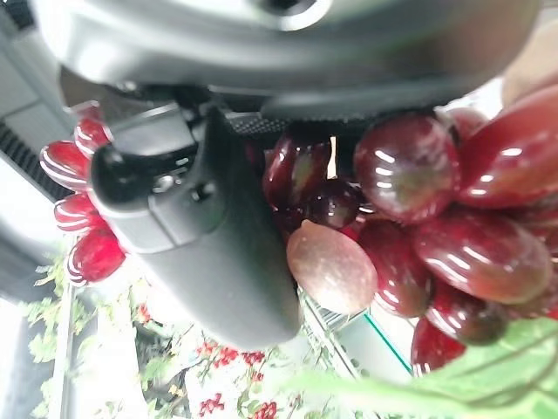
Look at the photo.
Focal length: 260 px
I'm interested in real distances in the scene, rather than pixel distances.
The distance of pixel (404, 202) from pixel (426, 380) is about 0.075 m.
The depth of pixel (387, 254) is 0.087 m.
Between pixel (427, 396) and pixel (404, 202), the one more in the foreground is pixel (404, 202).
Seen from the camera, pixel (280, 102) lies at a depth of 0.058 m.
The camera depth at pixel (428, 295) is 0.085 m.
